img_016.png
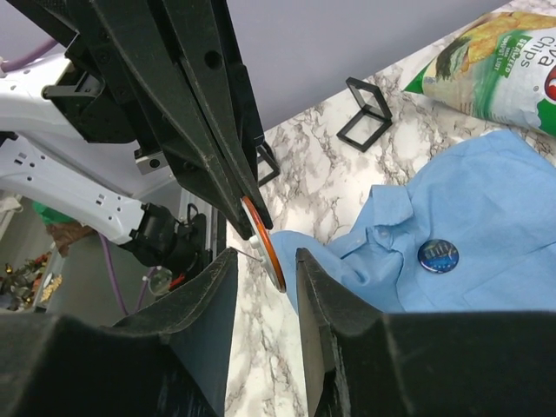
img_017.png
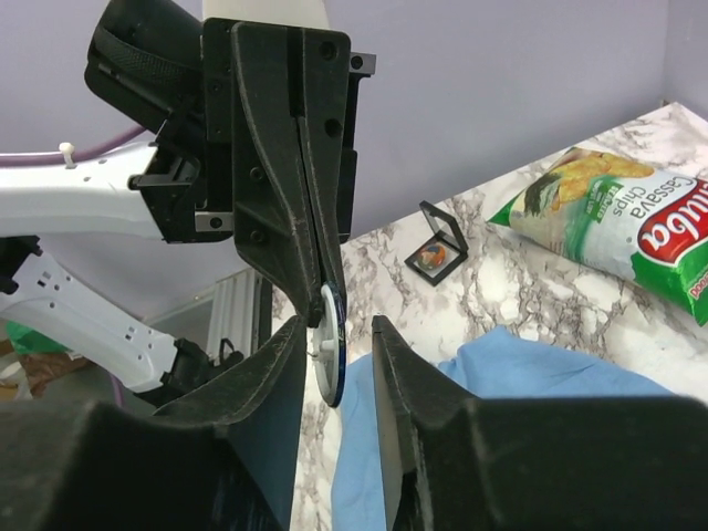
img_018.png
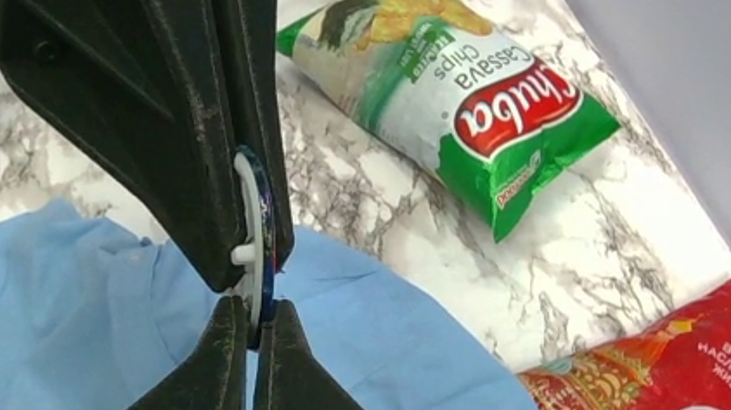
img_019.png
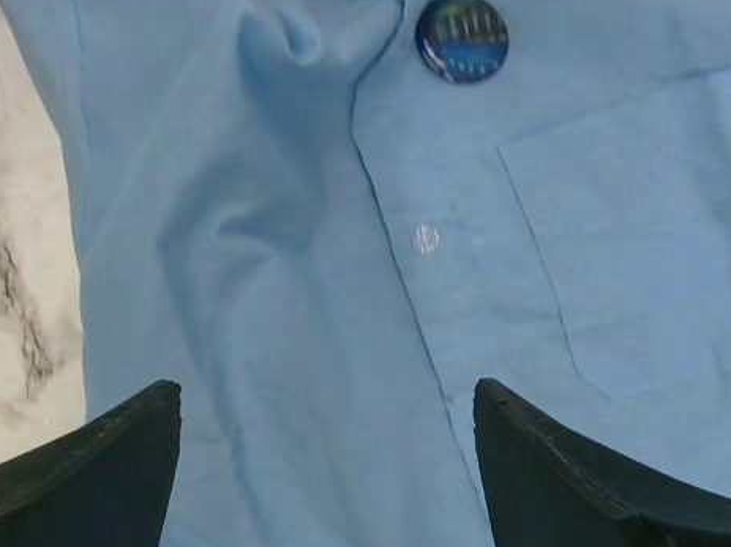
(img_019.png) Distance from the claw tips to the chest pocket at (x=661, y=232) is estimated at 19.3 centimeters.
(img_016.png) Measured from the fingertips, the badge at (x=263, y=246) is 0.7 centimeters away.
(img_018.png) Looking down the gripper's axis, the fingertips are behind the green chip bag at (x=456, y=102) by 32.4 centimeters.
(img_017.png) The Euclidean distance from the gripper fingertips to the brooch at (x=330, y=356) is 1.2 centimeters.
